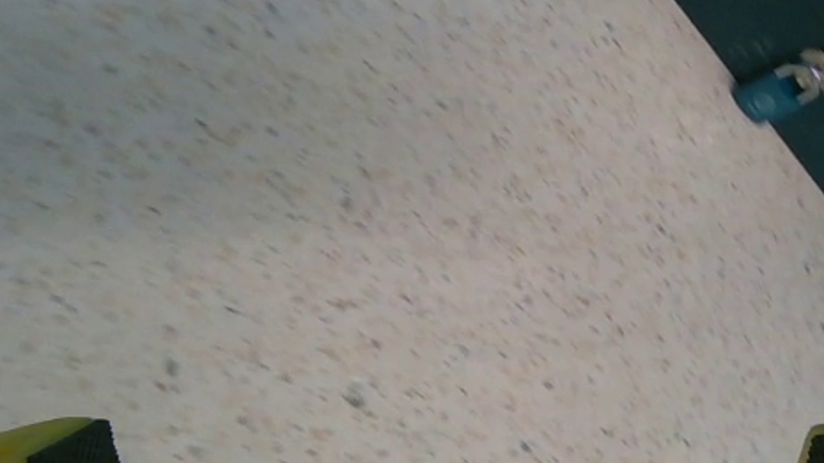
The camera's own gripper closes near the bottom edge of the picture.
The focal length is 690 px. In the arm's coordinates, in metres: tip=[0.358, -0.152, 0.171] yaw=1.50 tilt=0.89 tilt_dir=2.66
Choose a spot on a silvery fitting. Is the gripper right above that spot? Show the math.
Silvery fitting: pixel (817, 66)
Going straight down, the gripper lands at: (246, 440)
Gap right in the image ≈ 0.249 m
Gap up in the image ≈ 0.175 m
Image right, in the arm's axes = (cos(yaw), sin(yaw)) = (cos(1.50), sin(1.50)) = (0.071, 0.997)
Image up, in the arm's axes = (-sin(yaw), cos(yaw)) = (-0.997, 0.071)
Move = gap right × image right + gap up × image up = 0.249 × (0.071, 0.997) + 0.175 × (-0.997, 0.071) = (-0.157, 0.261) m
Target = tip + move = (0.358, -0.152) + (-0.157, 0.261) = (0.201, 0.109) m
Distance to move = √((-0.157)² + 0.261²) = 0.305 m
Lined up (within 0.02 m)? 0.305 ≥ 0.02, so no
